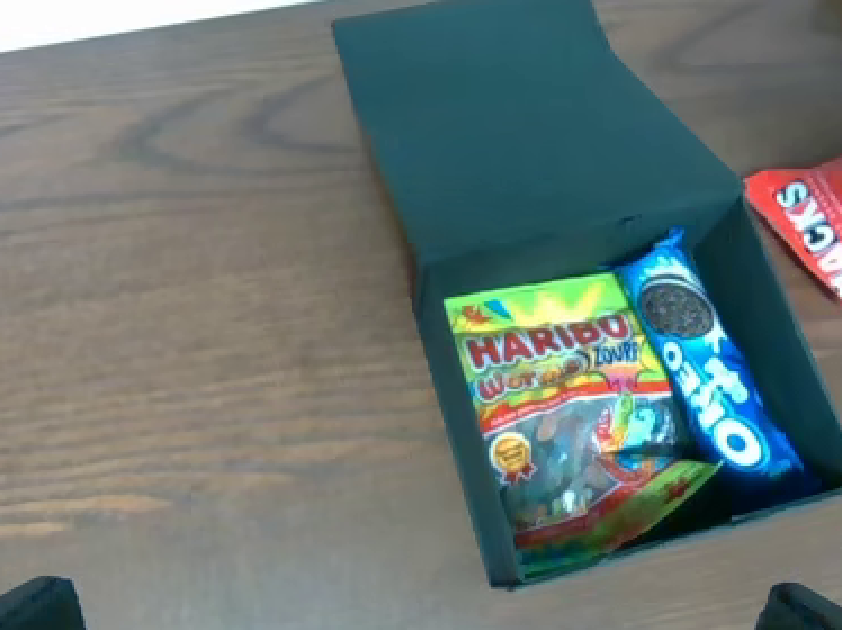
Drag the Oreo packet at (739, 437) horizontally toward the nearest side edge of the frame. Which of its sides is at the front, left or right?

right

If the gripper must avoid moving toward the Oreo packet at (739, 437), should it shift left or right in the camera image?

left

